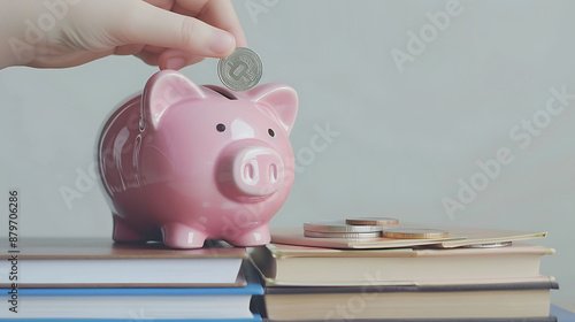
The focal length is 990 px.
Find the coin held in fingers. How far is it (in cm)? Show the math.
Position in the image: (240, 69)
Edges: (220, 79), (260, 59)
Apparent size = √((260 - 220)² + (79 - 59)²) = 45 px
True size ≈ 3.0 cm
Distance from the camera = focal length × true size / apparent size = 990 × 3.0 / 45 = 66.0 cm
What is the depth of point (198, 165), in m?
0.579
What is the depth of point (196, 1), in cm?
73.7
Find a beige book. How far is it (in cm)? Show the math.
Position in the image: (393, 265)
Edges: (258, 267), (552, 253)
Apparent size = √((552 - 258)² + (267 - 253)²) = 294 px
True size ≈ 16.8 cm
Distance from the camera = focal length × true size / apparent size = 990 × 16.8 / 294 = 56.6 cm
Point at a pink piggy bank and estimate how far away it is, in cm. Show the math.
Position in the image: (198, 162)
Edges: (104, 183), (288, 142)
Apparent size = √((288 - 104)² + (183 - 142)²) = 189 px
True size ≈ 11.3 cm
Distance from the camera = focal length × true size / apparent size = 990 × 11.3 / 189 = 59.2 cm
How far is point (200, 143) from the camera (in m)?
0.580
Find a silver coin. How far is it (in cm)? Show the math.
Position in the image: (339, 227)
Edges: (304, 225), (382, 229)
Apparent size = √((382 - 304)² + (229 - 225)²) = 78 px
True size ≈ 4.9 cm
Distance from the camera = focal length × true size / apparent size = 990 × 4.9 / 78 = 62.2 cm
